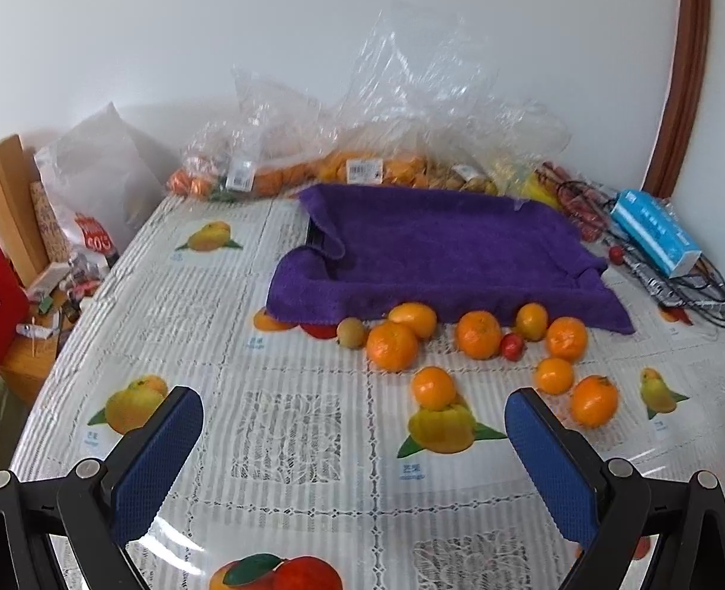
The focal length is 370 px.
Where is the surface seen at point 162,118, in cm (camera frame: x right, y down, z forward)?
(-37.1, -32.6, 54.7)

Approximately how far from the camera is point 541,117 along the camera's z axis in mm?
347

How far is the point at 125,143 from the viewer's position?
18.87 inches

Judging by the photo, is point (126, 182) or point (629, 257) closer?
point (629, 257)

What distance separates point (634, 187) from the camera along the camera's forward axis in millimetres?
638

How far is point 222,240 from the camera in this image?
16.56 inches

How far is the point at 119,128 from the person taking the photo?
457mm

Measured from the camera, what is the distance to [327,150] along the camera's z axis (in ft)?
1.34

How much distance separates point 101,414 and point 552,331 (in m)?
0.40

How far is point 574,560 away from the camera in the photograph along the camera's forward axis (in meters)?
0.17

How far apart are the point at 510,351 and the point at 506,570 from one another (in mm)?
185

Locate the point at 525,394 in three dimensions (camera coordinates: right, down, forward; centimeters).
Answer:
(5.0, 3.1, 10.2)

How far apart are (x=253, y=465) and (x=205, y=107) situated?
0.59m

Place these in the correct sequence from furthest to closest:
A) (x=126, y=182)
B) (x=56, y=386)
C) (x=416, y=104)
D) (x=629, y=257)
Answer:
(x=126, y=182) → (x=629, y=257) → (x=416, y=104) → (x=56, y=386)

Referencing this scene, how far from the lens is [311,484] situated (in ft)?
0.72

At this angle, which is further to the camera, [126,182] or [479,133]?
[126,182]

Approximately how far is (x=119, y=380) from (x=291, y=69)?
523 mm

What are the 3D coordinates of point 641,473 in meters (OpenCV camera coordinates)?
(0.237, 0.152, 0.213)

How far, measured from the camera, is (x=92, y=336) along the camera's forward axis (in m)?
0.29

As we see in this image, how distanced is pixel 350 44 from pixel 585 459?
614 millimetres

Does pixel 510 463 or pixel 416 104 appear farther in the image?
pixel 416 104

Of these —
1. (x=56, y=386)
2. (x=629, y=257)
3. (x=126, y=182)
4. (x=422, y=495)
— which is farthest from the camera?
(x=126, y=182)

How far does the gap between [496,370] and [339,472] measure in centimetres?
16.2
